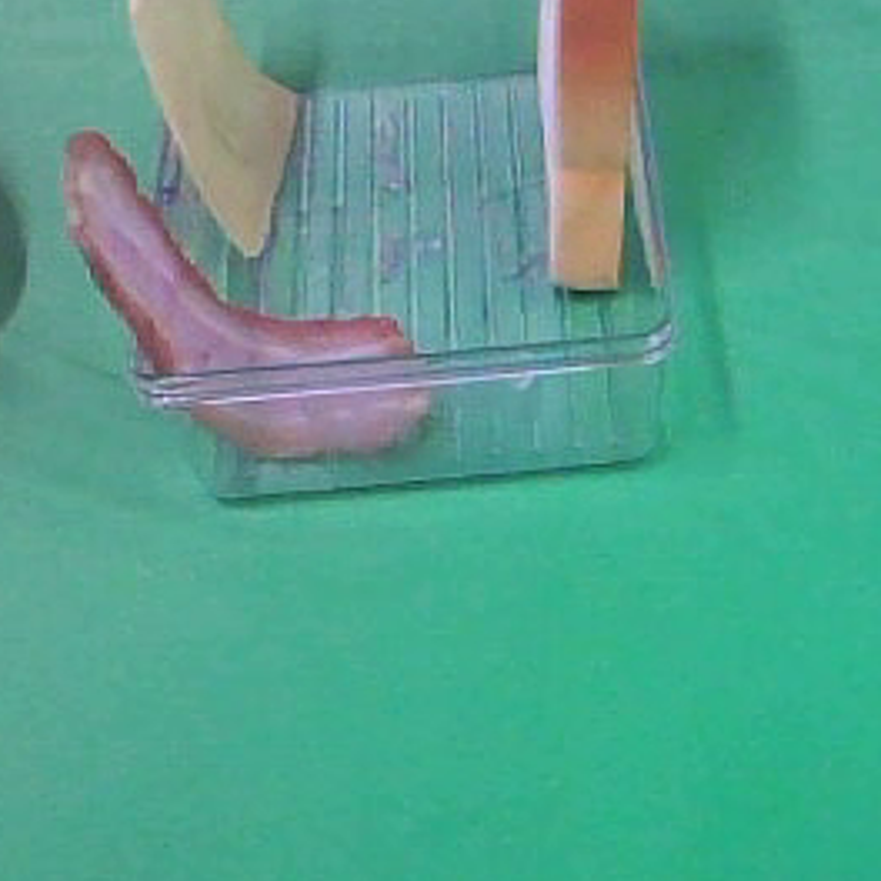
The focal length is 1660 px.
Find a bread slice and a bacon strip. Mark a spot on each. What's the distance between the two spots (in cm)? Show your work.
Bread slice: pixel (592, 161), depth ≈ 44.4 cm
Bacon strip: pixel (185, 328), depth ≈ 41.8 cm
Gap in the image plane ≈ 11.2 cm
Depth gap = 44.4 - 41.8 = 2.6 cm
Total distance = sqrt(gap in the image plane^2 + depth gap^2) = sqrt(11.2^2 + 2.6^2) = 11.5 cm
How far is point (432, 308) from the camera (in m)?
0.478
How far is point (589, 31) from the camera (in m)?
0.414
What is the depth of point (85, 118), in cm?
53.3
